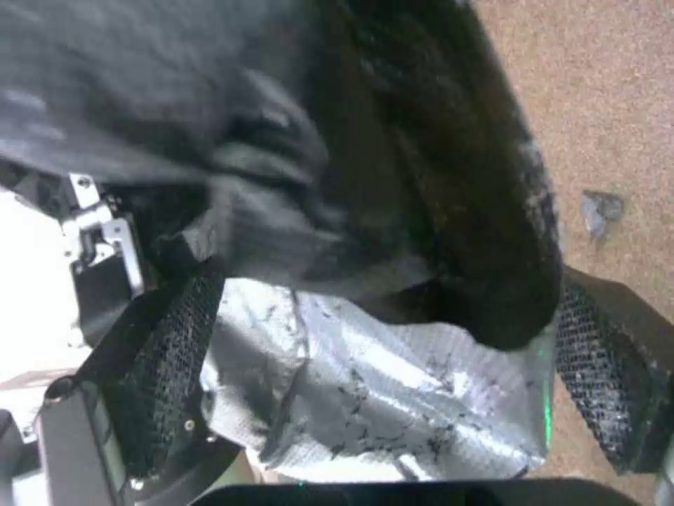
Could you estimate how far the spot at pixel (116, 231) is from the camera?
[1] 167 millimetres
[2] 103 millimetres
[1]
